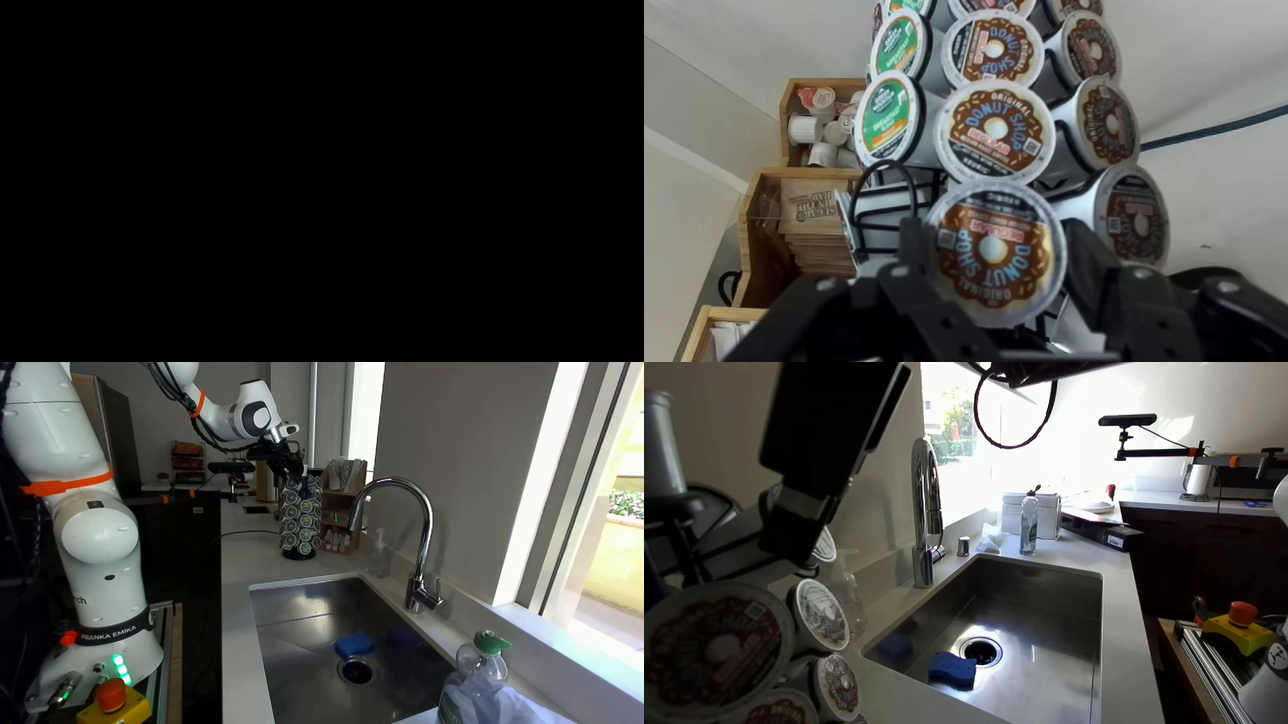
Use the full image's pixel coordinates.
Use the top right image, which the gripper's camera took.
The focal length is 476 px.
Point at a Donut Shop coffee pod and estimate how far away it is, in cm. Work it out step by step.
Location: (993, 271)
Edges: (987, 182), (1009, 328)
Span in pixels = sqrt((1009 - 987)**2 + (328 - 182)**2) = 148 px
True span ~ 5.0 cm
Distance from the camera = focal length * true span / span in pixels = 476 * 5.0 / 148 = 16.1 cm
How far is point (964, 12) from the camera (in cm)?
26.6
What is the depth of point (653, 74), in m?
0.492
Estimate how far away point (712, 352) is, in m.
0.359
